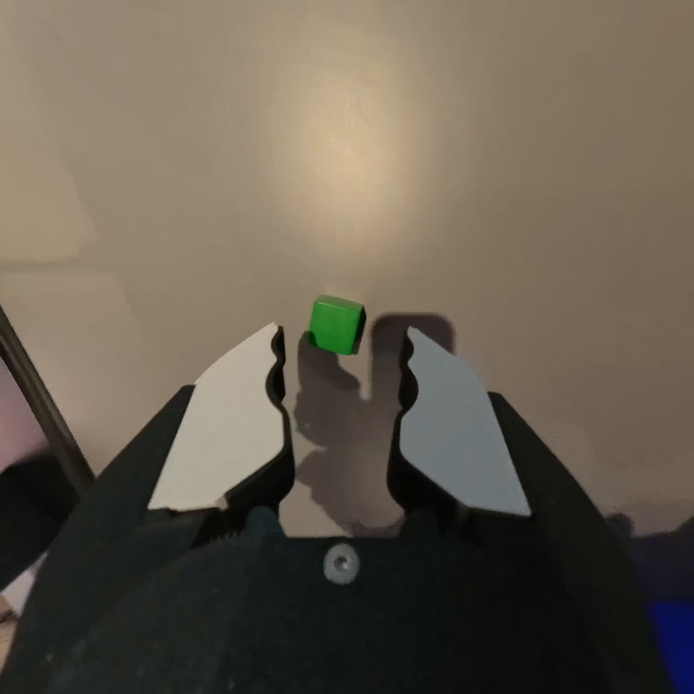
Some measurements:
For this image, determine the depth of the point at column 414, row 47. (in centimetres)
14.6
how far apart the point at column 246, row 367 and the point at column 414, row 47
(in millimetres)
166
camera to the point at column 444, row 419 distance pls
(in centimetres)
8.2
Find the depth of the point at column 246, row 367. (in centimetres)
9.8
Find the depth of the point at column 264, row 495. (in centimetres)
6.8
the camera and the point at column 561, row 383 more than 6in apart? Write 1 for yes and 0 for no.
1
